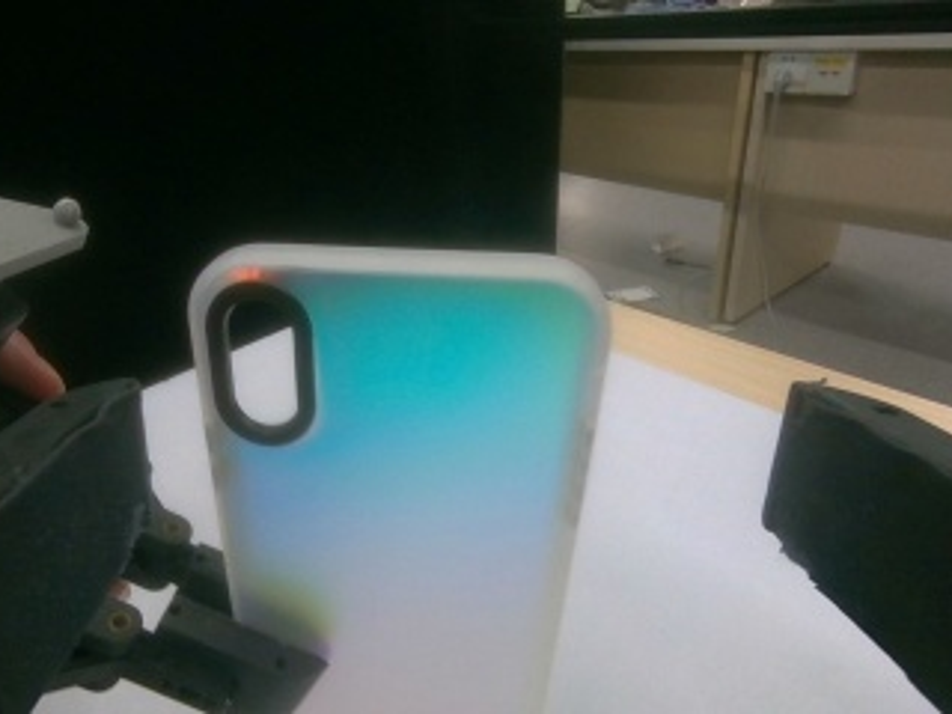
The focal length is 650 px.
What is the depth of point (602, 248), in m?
2.27
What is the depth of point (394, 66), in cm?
139.9
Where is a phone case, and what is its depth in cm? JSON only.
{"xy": [397, 498], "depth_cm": 12.5}
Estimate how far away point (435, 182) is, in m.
1.56
